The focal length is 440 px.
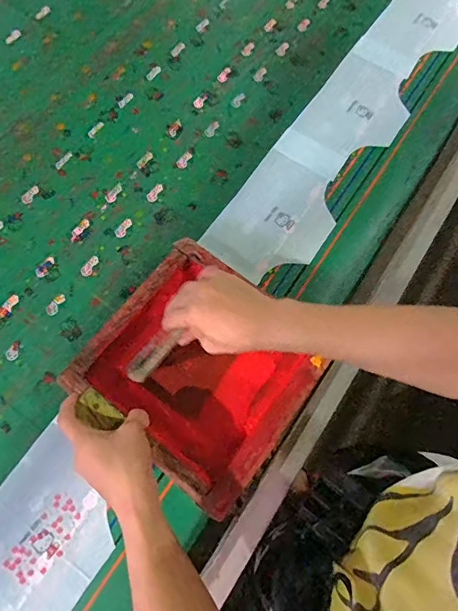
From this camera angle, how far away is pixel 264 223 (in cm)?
66.2

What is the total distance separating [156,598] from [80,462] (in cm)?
15.0

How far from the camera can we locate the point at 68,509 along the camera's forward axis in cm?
53.3

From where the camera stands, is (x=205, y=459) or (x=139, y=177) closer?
(x=205, y=459)

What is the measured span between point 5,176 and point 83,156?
0.123 metres

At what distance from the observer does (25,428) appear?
1.857 feet

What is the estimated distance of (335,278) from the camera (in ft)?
2.111

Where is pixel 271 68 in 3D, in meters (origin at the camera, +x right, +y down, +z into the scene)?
(0.076, -0.419, 0.757)

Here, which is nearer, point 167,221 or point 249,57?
point 167,221

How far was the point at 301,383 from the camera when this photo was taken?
55.2 centimetres

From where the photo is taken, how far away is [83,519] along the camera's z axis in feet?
1.740

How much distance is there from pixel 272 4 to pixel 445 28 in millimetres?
328

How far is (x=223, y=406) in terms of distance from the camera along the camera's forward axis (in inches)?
22.80

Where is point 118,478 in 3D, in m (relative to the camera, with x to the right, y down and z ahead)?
(-0.107, 0.167, 0.428)

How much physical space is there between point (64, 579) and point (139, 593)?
181 millimetres

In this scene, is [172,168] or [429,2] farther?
[429,2]

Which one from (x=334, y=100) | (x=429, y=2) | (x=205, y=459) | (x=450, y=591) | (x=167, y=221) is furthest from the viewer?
(x=429, y=2)

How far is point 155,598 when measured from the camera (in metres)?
0.374

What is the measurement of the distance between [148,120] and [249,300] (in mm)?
412

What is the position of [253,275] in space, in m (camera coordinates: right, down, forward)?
(0.036, -0.045, 0.640)

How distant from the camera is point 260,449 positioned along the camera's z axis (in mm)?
528

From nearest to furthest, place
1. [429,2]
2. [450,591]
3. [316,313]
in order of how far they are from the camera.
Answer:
[450,591] < [316,313] < [429,2]

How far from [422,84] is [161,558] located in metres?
0.814
